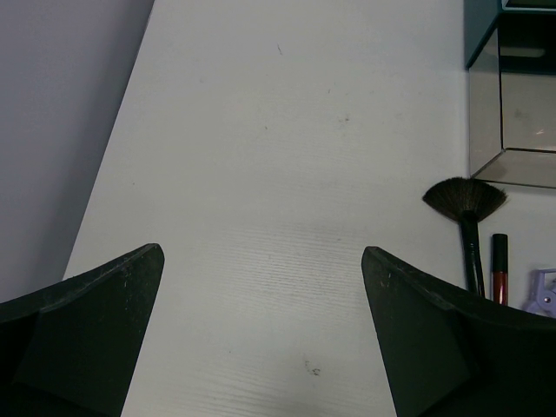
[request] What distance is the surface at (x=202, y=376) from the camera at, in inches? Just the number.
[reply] 12.9
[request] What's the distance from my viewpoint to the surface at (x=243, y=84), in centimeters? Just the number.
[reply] 42.4
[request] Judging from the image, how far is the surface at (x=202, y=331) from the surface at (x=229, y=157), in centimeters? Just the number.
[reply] 19.3
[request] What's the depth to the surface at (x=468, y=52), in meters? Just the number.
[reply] 0.388
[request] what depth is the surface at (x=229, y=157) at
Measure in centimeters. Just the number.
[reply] 39.5
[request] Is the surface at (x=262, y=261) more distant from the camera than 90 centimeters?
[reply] Nope
